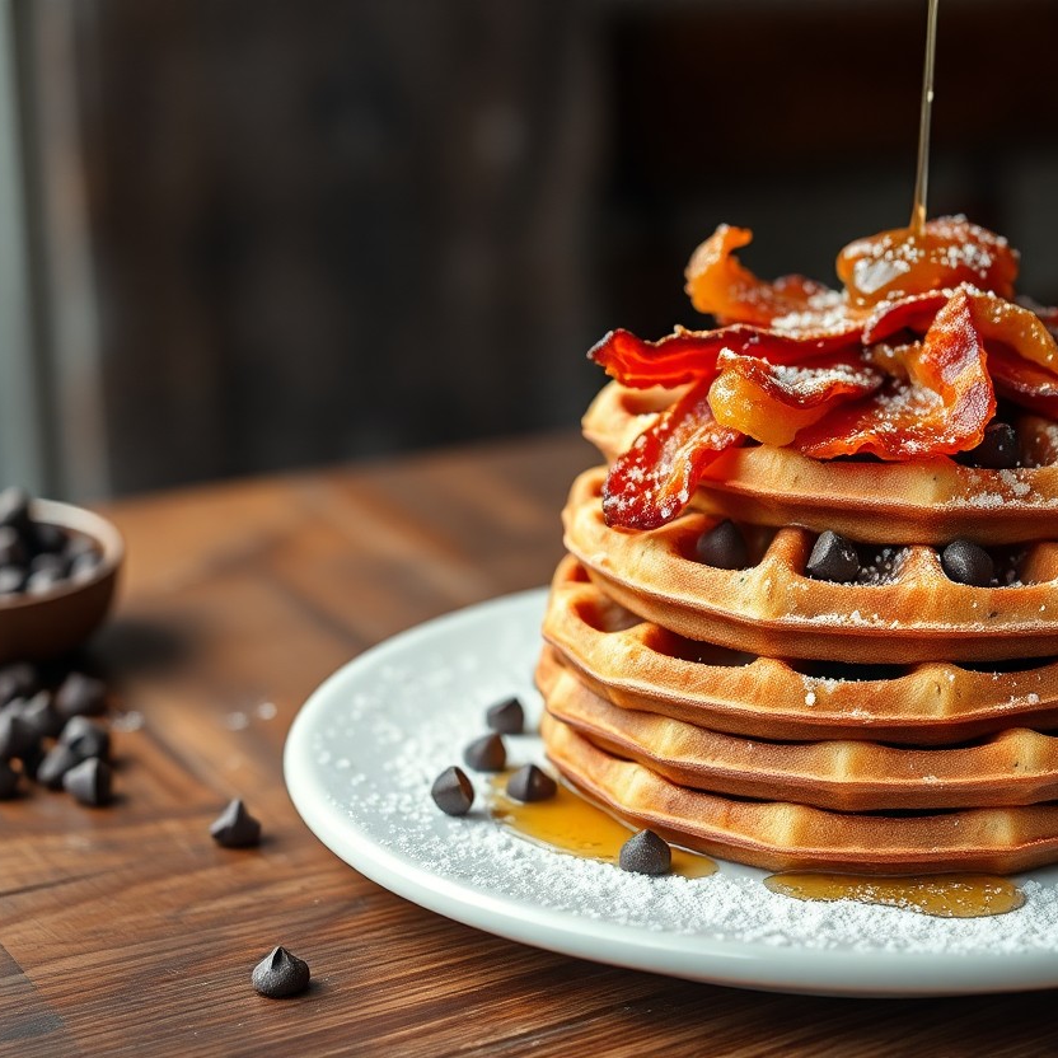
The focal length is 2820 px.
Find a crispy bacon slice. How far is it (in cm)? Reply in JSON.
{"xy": [705, 351], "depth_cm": 59.7}
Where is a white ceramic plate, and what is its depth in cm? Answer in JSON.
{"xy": [850, 944], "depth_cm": 53.4}
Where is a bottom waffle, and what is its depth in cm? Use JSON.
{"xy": [870, 834], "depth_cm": 56.6}
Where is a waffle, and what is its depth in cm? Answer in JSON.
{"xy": [921, 769], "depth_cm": 56.4}
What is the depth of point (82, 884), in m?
0.603
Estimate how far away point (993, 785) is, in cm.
56.2
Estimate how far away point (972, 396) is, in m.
0.569
